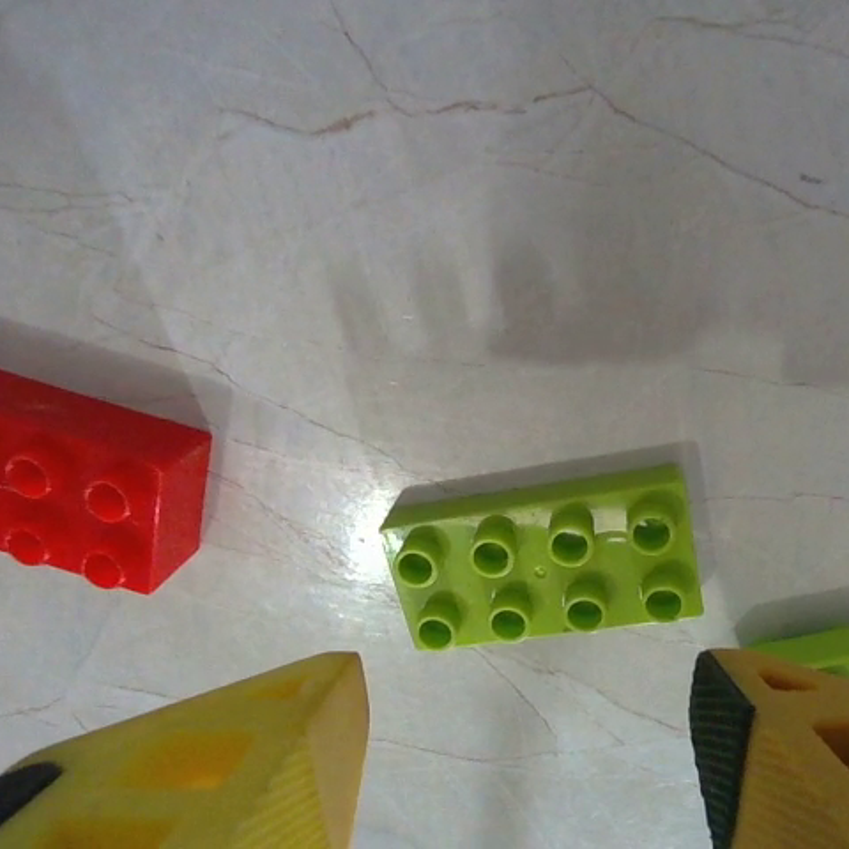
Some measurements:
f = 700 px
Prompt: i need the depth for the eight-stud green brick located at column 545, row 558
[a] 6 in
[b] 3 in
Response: a

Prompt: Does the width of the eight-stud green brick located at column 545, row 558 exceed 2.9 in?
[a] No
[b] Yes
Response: a

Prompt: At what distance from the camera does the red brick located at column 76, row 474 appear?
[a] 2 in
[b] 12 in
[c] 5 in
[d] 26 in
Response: c

